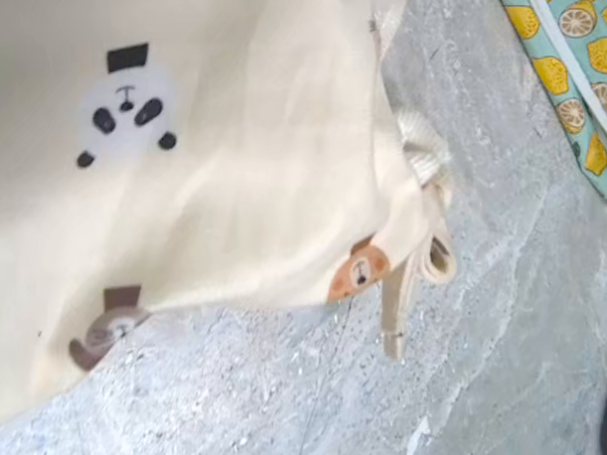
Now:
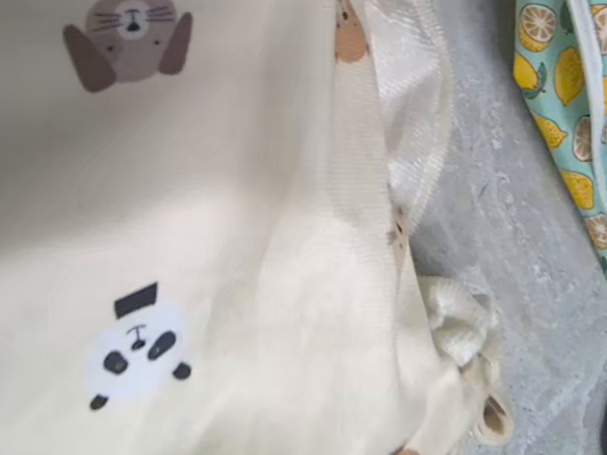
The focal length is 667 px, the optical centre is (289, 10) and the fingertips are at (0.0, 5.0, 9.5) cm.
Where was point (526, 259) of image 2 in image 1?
[469, 122]
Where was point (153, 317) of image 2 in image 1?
[142, 80]
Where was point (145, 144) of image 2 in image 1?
out of view
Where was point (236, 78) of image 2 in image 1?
out of view
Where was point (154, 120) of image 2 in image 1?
out of view
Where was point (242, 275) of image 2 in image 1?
[232, 46]
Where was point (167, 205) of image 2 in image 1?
out of view
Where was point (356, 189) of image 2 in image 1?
out of view
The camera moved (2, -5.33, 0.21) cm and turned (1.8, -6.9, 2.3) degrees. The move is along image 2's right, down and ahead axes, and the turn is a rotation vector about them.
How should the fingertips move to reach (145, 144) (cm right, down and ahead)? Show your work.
Match in image 1: out of view, so can't triangulate
Estimated depth ≈ 16.5 cm
Right of the camera ≈ -3.5 cm
Down from the camera ≈ 3.1 cm
From the fingertips = (right, down, depth) − fingertips = (-3.5, 3.1, 16.5) − (0.0, 5.0, 9.5) = (-3.5, -1.9, 7.0) cm
Would closing now pinch that exact spot? no
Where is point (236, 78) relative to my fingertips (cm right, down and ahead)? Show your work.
Match in image 1: out of view, so can't triangulate
Estimated depth ≈ 17.4 cm
Right of the camera = (x − centre x) × depth / focal length = (236 − 289) × 17.4 / 667 = -1.4 cm
Down from the camera = (y − centre y) × depth / focal length = (78 − 10) × 17.4 / 667 = 1.8 cm
From the fingertips = (right, down, depth) − fingertips = (-1.4, 1.8, 17.4) − (0.0, 5.0, 9.5) = (-1.4, -3.2, 7.9) cm
Would closing now pinch that exact spot? no
